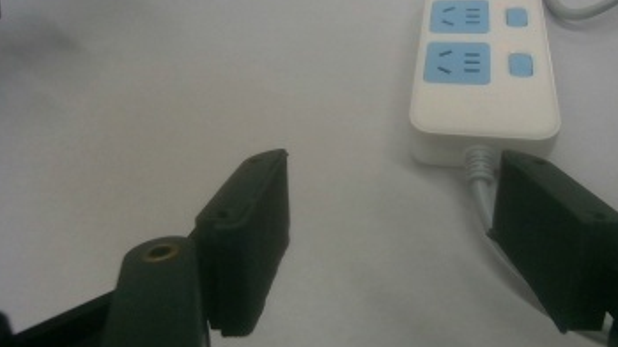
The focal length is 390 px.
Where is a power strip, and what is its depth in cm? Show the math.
Pixel: (482, 57)
Opposite edges: (417, 61), (549, 61)
Size in pixels = 549 - 417 = 132 px
Actual size: about 6.9 cm
Distance = focal length * actual size / size in pixels = 390 * 6.9 / 132 = 20.4 cm
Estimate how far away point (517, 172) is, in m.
0.088
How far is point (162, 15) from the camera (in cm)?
33.0
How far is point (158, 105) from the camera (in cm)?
26.1
